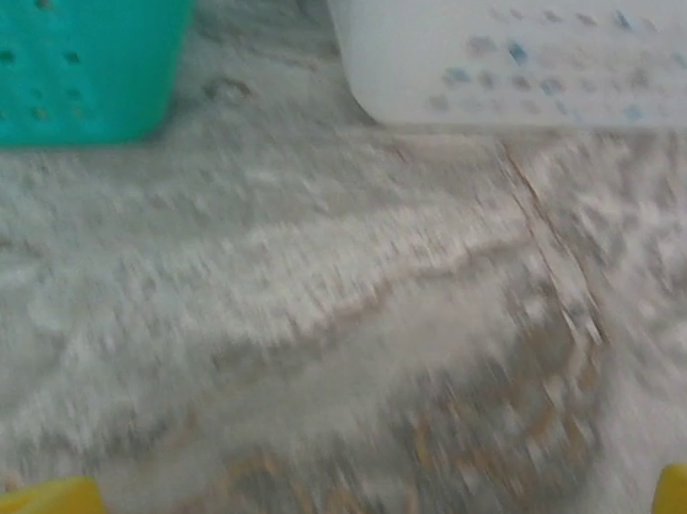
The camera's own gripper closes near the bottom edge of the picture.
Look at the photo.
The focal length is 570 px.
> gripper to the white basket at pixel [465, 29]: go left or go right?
right
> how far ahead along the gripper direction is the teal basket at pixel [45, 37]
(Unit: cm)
5.1 cm
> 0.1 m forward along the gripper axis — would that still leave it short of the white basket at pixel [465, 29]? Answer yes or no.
no
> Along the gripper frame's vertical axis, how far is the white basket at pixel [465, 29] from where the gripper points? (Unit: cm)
up by 6.9 cm
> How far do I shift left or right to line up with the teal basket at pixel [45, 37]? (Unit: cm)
left by 6.5 cm
